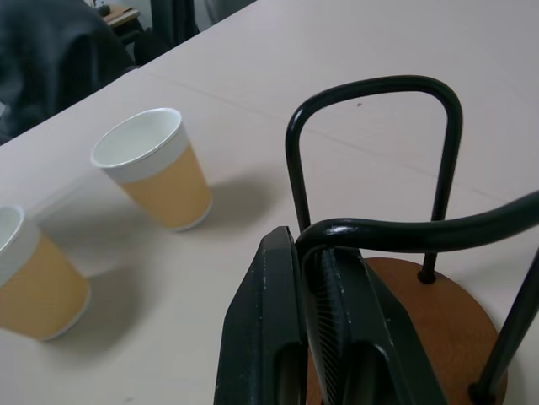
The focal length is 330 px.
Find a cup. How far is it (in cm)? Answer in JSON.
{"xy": [146, 153], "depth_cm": 24.0}
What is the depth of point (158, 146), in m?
0.243
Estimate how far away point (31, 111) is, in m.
0.917
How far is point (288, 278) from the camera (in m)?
0.067
